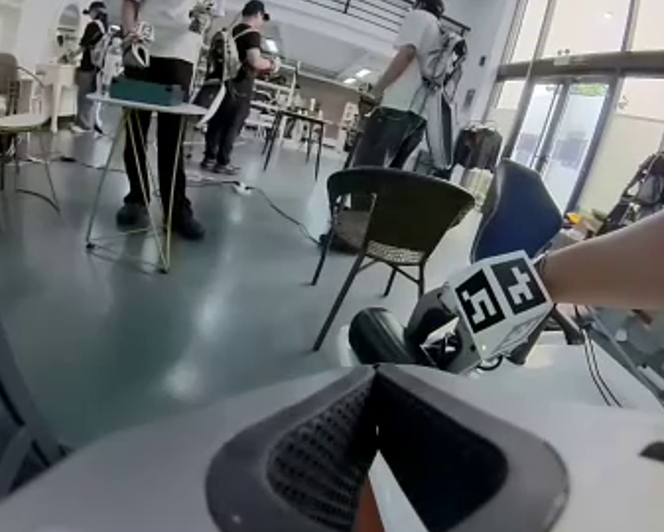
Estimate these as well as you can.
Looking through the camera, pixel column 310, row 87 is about six hundred one centimetres away.
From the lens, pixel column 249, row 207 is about two hundred fourteen centimetres away.
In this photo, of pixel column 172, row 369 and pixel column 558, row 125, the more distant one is pixel column 558, row 125.
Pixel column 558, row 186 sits three hundred fourteen centimetres from the camera.
